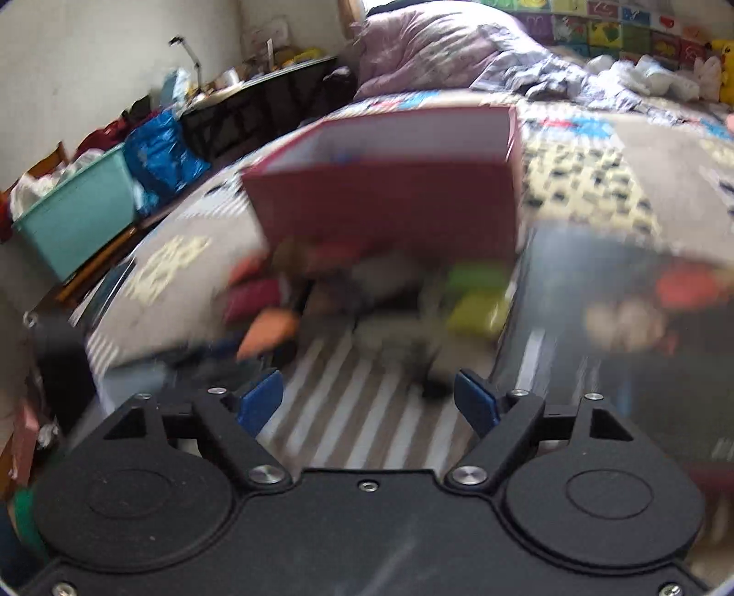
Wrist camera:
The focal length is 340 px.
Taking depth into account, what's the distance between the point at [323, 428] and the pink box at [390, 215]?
It comes to 181 millimetres.

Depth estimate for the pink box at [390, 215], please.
I'd estimate 288 millimetres.

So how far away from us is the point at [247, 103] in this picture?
Approximately 1846 millimetres.

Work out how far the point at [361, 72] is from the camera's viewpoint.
Estimated at 1247 millimetres.

